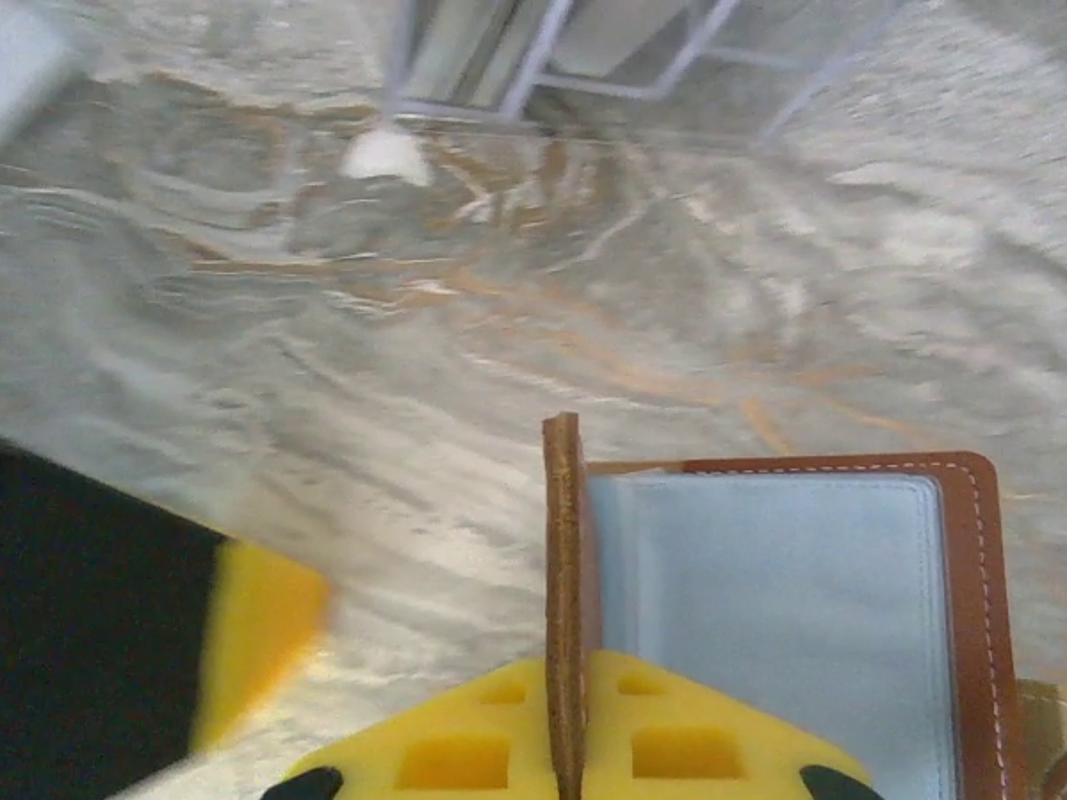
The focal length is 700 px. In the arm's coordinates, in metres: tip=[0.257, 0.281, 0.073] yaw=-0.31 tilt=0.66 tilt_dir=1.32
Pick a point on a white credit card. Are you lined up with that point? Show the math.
White credit card: pixel (34, 54)
Going straight down, the gripper lands at: (583, 651)
Offset right in the image: about -0.138 m
Offset up in the image: about 0.151 m
Image right, in the arm's axes = (cos(yaw), sin(yaw)) = (cos(-0.31), sin(-0.31)) = (0.952, -0.305)
Image up, in the arm's axes = (-sin(yaw), cos(yaw)) = (0.305, 0.952)
Move = offset right * image right + offset up * image up = -0.138 * (0.952, -0.305) + 0.151 * (0.305, 0.952) = (-0.085, 0.186) m
Target = tip + move = (0.257, 0.281) + (-0.085, 0.186) = (0.172, 0.467) m
Distance to move = sqrt((-0.085)^2 + 0.186^2) = 0.205 m
Lined up (within 0.02 m)? 0.205 >= 0.02, so no
